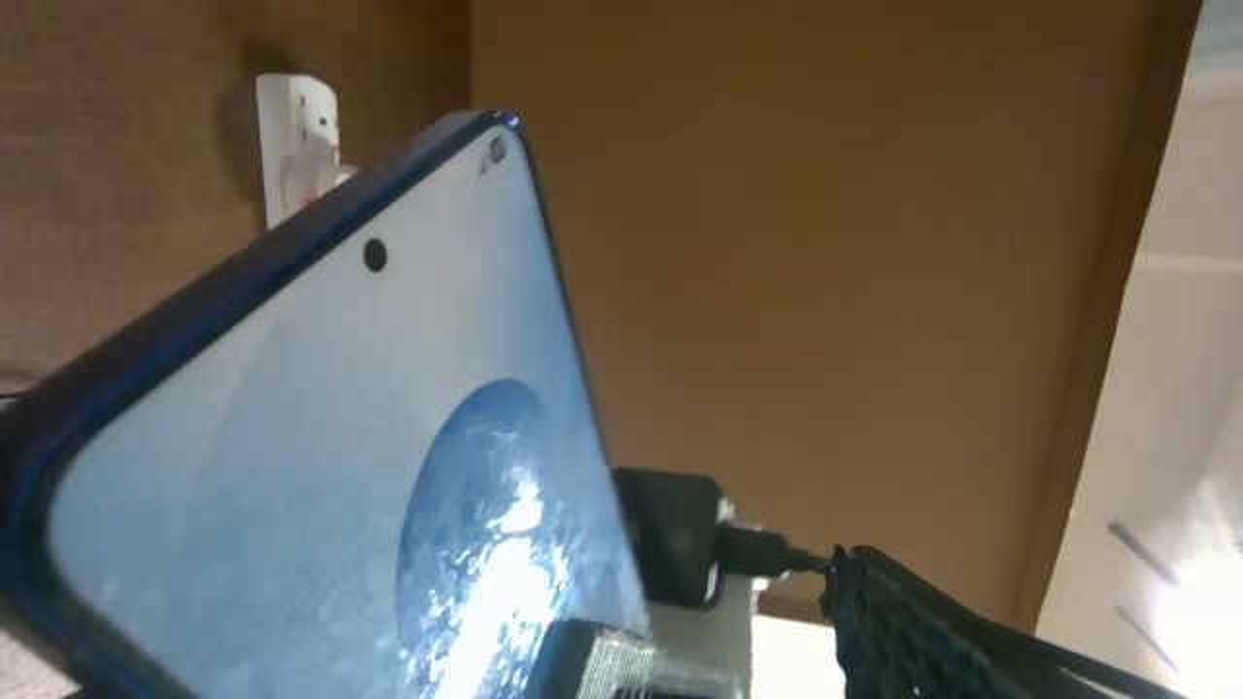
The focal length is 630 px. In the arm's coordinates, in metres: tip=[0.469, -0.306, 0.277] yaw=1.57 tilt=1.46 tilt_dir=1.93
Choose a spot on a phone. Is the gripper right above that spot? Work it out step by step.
Phone: at (313, 517)
Going straight down, the gripper lands at: (522, 567)
Offset right in the picture ~ -0.037 m
Offset up in the picture ~ 0.021 m
Picture right, in the arm's axes = (cos(yaw), sin(yaw)) = (cos(1.57), sin(1.57)) = (0.001, 1.000)
Picture up, in the arm's axes = (-sin(yaw), cos(yaw)) = (-1.000, 0.001)
Move = offset right * picture right + offset up * picture up = -0.037 * (0.001, 1.000) + 0.021 * (-1.000, 0.001) = (-0.021, -0.037) m
Target = tip + move = (0.469, -0.306) + (-0.021, -0.037) = (0.448, -0.343) m
Length of the move = sqrt((-0.021)**2 + (-0.037)**2) = 0.043 m
Lined up (within 0.02 m)? 0.043 >= 0.02, so no
